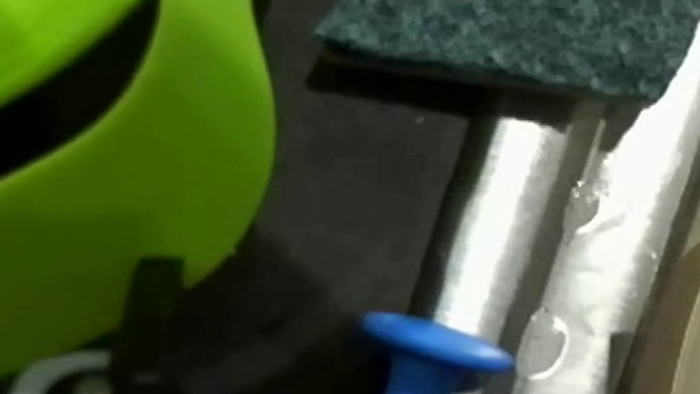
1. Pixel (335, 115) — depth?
I'd estimate 0.212 m.
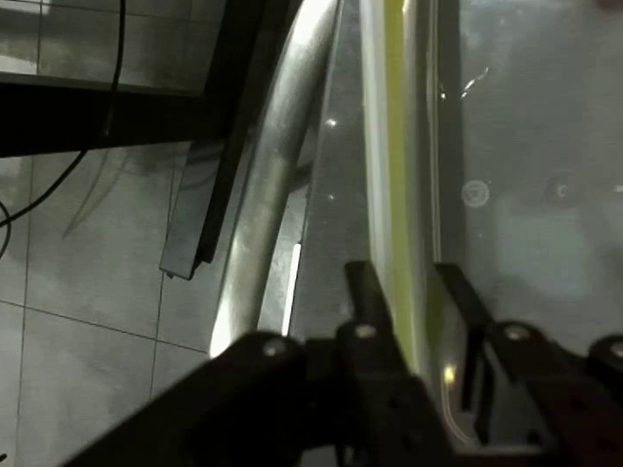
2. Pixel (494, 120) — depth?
I'd estimate 0.221 m.
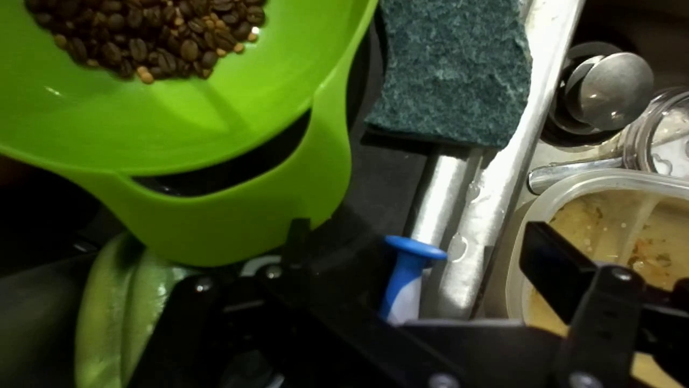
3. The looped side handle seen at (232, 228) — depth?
I'd estimate 0.150 m.
